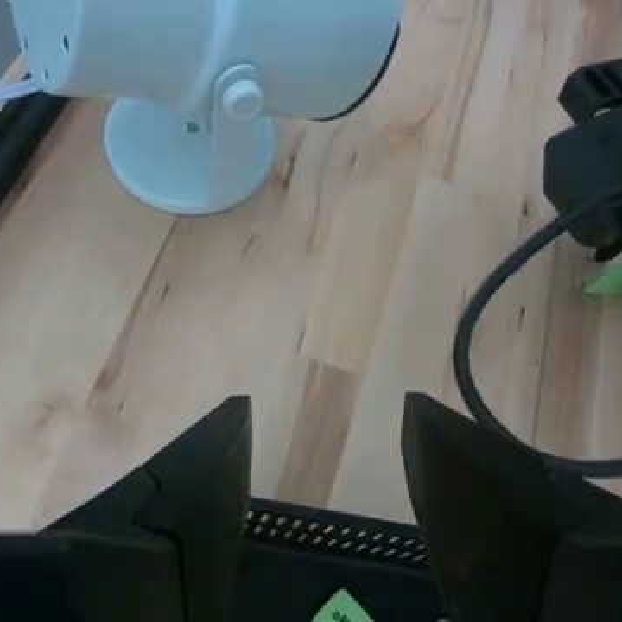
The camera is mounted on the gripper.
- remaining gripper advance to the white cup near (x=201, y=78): 14.4 cm.
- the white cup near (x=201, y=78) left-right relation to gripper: Left.
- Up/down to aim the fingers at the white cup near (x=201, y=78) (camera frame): Up.
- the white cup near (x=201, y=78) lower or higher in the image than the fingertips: Higher.
